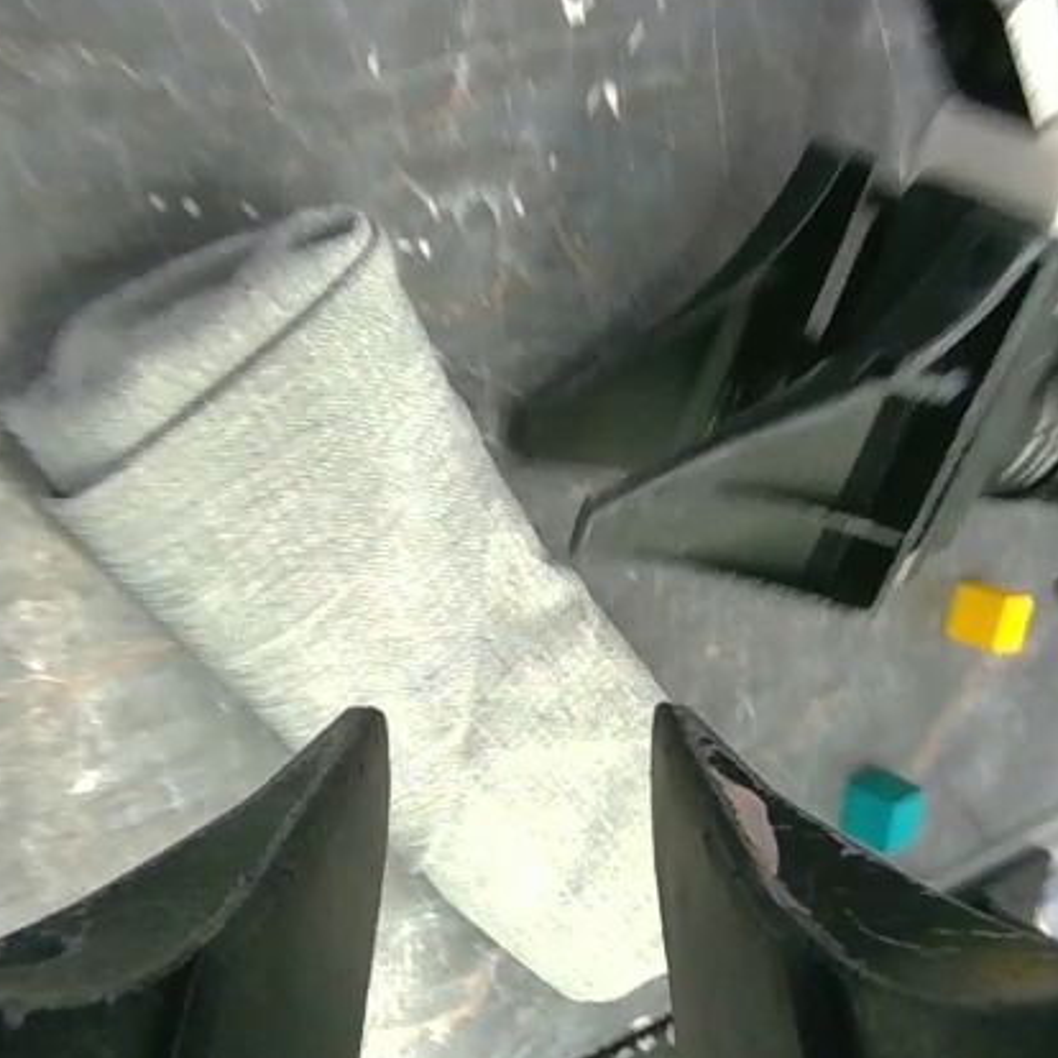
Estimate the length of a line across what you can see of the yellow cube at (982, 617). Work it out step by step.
True size ≈ 3.5 cm
Edge pixels: (948, 610), (1028, 627)
Size in the image = √((1028 − 948)² + (627 − 610)²) = 82 px
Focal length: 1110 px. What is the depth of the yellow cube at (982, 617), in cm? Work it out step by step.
Distance from the camera = focal length × true size / size in the image = 1110 × 3.5 / 82 = 47.4 cm
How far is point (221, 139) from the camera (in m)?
0.234
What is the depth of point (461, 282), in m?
0.283
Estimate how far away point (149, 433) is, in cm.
20.9
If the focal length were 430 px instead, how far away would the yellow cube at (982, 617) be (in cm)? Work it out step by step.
Distance from the camera = focal length × true size / size in the image = 430 × 3.5 / 82 = 18.4 cm
